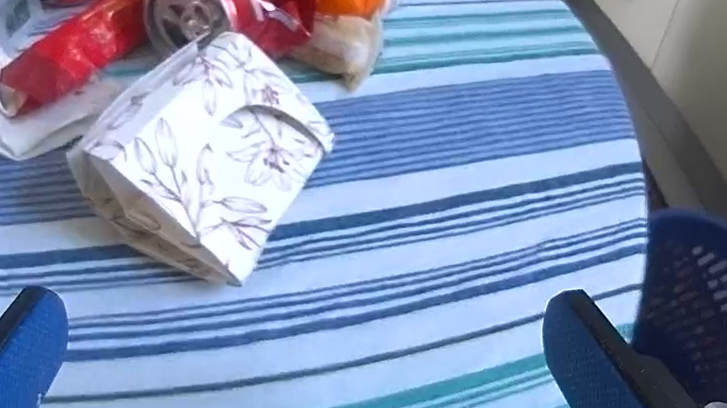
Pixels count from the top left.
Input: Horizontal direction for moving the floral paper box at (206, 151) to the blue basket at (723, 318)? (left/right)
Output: Right.
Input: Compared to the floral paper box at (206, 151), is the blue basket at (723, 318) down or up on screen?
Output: Down.
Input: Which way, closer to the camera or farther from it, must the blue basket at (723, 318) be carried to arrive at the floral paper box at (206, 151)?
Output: Closer.
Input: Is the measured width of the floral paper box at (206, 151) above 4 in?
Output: No.
